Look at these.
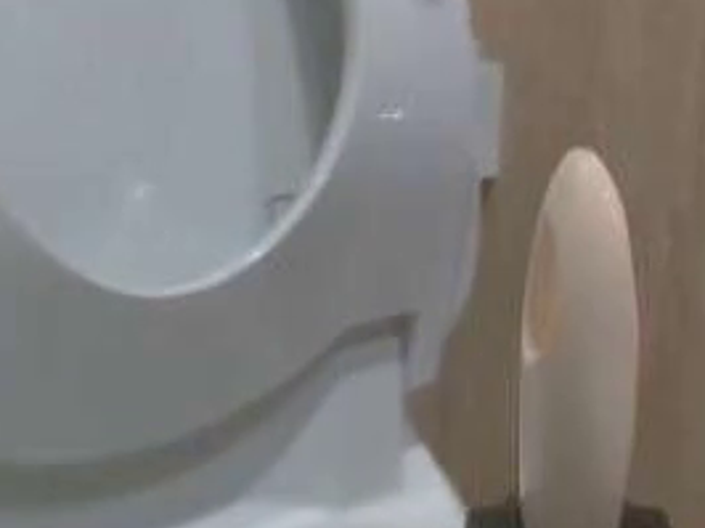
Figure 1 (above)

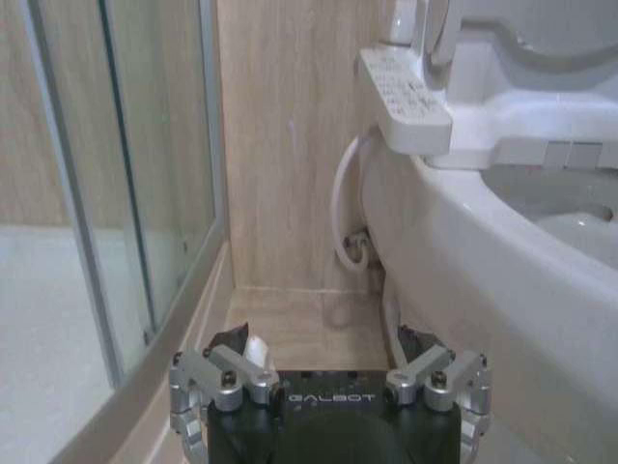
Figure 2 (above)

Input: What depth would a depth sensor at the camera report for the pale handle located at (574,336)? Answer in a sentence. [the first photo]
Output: It's 16.3 centimeters away.
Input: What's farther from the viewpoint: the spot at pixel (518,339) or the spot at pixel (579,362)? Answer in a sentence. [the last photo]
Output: The spot at pixel (518,339) is the more distant one.
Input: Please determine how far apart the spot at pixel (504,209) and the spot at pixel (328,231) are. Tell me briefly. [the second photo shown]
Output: Looks like 56.7 centimeters.
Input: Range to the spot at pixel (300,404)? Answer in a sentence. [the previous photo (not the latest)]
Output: It's 50.0 centimeters away.
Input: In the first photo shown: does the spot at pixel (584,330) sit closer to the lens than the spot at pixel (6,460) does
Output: yes
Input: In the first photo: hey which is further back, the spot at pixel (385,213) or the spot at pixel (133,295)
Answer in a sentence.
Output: The spot at pixel (385,213) is the more distant one.
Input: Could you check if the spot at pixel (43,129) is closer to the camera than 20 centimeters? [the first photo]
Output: no
